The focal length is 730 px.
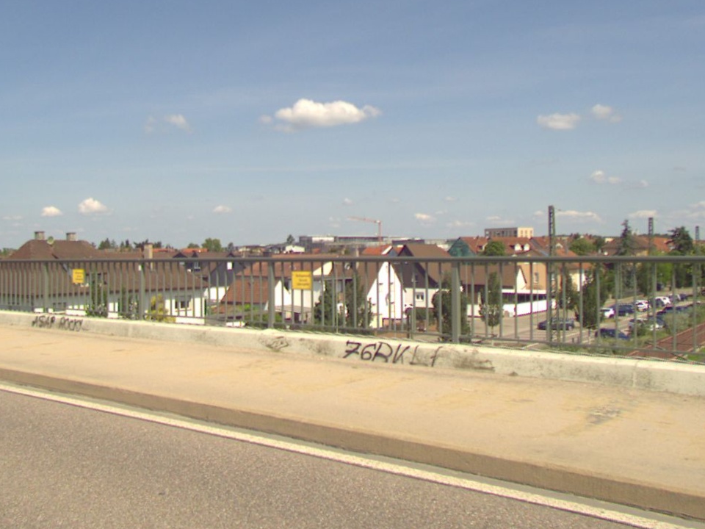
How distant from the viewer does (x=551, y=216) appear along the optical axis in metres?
61.5

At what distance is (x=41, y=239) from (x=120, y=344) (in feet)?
165

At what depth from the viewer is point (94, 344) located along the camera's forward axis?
1001 cm

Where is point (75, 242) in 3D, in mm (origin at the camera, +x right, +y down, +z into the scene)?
(-22888, -1778, 58022)

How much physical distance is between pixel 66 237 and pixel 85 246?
170cm

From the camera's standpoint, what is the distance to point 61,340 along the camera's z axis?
34.3 feet

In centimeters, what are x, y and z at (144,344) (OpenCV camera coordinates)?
(-289, 108, 991)

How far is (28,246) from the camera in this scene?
54.0 metres

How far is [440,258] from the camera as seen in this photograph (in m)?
7.92

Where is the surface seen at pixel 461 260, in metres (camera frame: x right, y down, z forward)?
(1.09, -0.05, 7.75)

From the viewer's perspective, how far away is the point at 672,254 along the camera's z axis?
6.70m

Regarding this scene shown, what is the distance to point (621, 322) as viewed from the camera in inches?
275

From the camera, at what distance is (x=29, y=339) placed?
1050cm

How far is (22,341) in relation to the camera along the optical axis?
1023 centimetres
